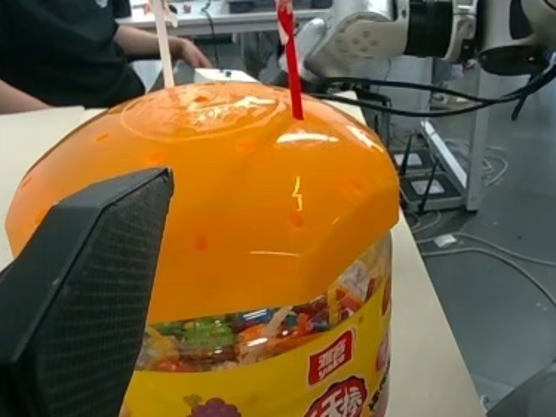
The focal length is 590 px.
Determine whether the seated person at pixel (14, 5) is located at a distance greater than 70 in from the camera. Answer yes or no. no
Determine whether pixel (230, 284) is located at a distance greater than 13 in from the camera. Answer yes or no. no
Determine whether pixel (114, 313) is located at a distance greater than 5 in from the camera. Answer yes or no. no
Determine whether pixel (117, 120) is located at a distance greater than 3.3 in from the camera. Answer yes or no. yes
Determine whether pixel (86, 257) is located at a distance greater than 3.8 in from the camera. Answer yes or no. no
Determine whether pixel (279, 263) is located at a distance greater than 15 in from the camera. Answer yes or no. no
